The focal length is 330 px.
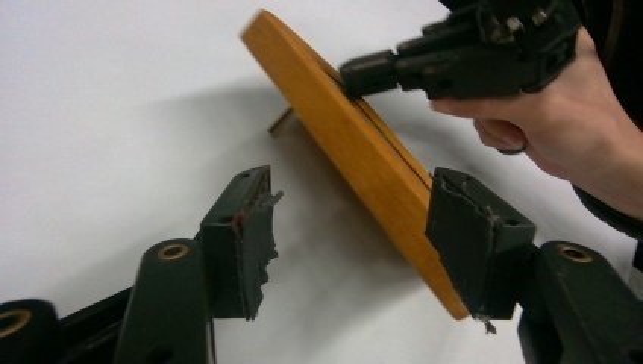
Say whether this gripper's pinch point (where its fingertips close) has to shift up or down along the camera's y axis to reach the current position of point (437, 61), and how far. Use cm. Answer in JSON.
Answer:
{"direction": "up", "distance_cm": 7.6}

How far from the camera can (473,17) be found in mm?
200

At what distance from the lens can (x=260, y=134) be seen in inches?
9.03

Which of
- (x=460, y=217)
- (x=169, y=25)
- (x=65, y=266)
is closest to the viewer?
(x=460, y=217)

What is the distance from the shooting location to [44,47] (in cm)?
20.6

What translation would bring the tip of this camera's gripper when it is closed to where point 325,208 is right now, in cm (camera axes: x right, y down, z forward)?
(-0.8, 1.5, 10.4)

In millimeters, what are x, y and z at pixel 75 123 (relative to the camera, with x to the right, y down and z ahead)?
(-141, -33, 186)

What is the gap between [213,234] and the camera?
0.242 ft

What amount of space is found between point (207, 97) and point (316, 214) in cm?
11.3

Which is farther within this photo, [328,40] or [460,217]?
[328,40]

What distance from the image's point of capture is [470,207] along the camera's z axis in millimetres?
81

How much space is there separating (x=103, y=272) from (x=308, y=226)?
0.353ft

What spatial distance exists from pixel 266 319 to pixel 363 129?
0.346 ft

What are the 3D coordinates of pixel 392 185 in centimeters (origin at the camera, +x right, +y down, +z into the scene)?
(3.1, 0.1, 14.3)

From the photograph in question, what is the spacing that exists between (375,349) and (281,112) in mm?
170

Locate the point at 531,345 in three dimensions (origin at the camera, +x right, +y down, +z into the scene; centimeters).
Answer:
(4.4, 3.4, 6.8)

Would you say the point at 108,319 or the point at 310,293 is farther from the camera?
the point at 310,293

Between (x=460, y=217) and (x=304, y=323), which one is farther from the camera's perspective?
(x=304, y=323)

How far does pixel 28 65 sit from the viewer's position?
7.69 inches

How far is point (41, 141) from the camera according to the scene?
6.85 inches

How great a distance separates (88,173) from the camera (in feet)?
0.569

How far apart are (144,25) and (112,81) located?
0.066 meters

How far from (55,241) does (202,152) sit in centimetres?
8.6

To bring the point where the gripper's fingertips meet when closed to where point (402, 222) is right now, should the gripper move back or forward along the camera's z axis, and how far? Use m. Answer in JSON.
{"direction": "forward", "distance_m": 0.026}

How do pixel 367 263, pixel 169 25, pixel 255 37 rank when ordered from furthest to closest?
pixel 169 25 → pixel 367 263 → pixel 255 37

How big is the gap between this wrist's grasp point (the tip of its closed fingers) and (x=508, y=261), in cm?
5.2

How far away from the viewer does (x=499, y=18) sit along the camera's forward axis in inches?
6.94
